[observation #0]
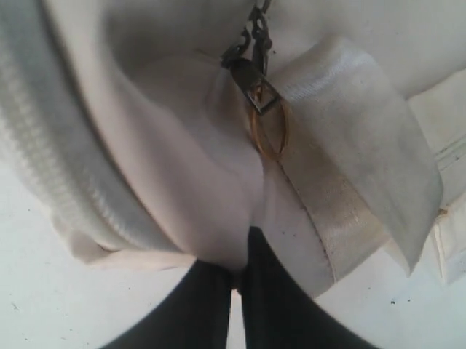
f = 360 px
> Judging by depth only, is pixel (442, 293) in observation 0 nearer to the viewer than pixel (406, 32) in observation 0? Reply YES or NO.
NO
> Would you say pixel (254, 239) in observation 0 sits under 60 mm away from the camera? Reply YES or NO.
NO
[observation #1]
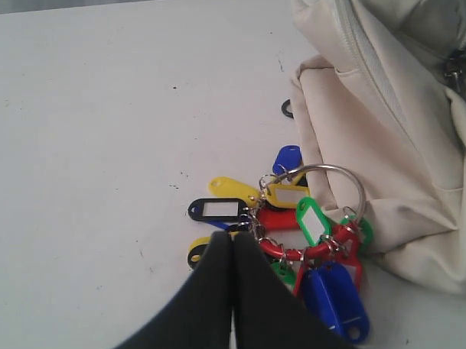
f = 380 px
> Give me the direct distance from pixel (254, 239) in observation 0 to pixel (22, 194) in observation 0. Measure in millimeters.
Around 151 mm, point to point.
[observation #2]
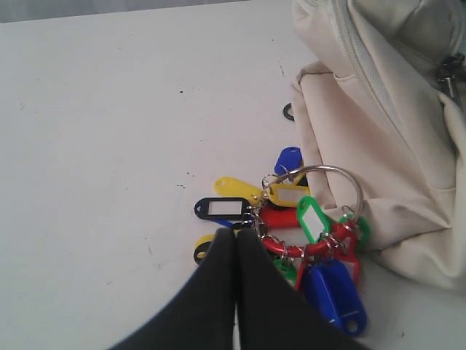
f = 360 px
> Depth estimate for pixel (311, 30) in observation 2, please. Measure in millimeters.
Estimated at 248 mm.
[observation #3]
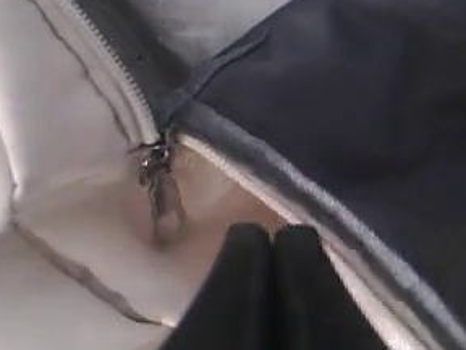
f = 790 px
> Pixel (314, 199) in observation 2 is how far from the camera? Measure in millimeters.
It's roughly 276 mm from the lens.
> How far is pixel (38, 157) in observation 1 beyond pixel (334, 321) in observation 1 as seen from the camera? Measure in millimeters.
That's about 142 mm.
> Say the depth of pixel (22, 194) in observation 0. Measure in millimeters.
It's 197 mm away.
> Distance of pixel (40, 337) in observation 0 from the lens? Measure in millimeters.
Depth: 197 mm.
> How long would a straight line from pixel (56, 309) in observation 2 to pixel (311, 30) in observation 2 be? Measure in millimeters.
Best guess: 258 mm.
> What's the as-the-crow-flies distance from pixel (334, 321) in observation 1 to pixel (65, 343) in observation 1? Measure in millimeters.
About 162 mm.
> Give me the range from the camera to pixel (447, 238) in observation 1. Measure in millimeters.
228 mm from the camera.
